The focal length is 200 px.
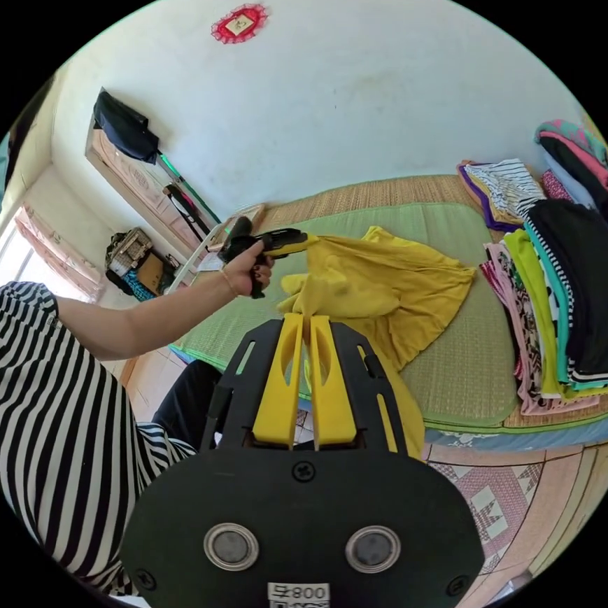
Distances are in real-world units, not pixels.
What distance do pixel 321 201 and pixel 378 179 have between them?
344 millimetres

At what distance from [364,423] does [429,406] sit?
1.280 ft

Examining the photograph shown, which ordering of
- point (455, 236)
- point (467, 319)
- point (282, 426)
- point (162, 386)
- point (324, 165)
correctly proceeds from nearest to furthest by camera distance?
1. point (282, 426)
2. point (467, 319)
3. point (455, 236)
4. point (324, 165)
5. point (162, 386)

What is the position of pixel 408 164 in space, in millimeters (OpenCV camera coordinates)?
(532, -724, 784)

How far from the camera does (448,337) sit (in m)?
0.385

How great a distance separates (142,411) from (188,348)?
2.142 meters

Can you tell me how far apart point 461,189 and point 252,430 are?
43.38 inches

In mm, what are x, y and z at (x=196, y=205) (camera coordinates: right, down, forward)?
(-912, -861, 1435)

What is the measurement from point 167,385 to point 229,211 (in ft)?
6.392

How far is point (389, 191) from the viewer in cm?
82.9

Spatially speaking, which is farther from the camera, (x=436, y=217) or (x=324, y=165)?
(x=324, y=165)

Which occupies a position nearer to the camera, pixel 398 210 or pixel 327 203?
pixel 398 210

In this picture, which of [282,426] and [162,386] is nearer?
[282,426]

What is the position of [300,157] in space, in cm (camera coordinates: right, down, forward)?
(-2.0, -83.9, 95.1)

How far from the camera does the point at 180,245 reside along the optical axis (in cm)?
223.3

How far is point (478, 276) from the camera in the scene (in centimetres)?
42.3

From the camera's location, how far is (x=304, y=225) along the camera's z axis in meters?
0.959

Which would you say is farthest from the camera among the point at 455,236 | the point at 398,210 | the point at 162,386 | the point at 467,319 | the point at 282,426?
the point at 162,386

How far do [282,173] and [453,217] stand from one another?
0.974 m

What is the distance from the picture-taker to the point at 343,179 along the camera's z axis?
3.271ft

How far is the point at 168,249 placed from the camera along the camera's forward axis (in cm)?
224.6

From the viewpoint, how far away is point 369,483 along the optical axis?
3.7 cm

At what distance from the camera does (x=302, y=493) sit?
0.036 metres
